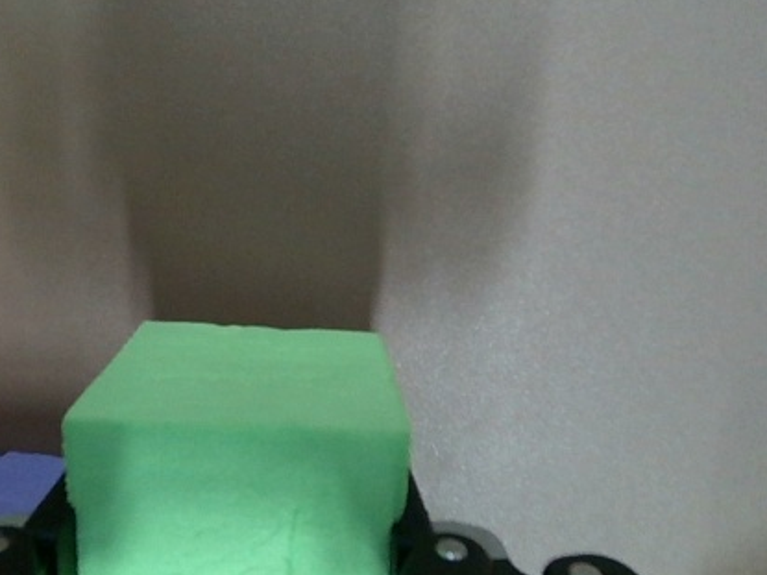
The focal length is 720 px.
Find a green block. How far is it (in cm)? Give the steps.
Pixel: (239, 455)
Endpoints: (71, 495), (403, 495)
Size in the image = 403 - 71 = 332 px
Actual size ~ 5.7 cm
Depth = focal length * actual size / size in the image = 720 * 5.7 / 332 = 12.4 cm
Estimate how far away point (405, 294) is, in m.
0.19
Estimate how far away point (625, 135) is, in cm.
17.6
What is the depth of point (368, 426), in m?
0.12
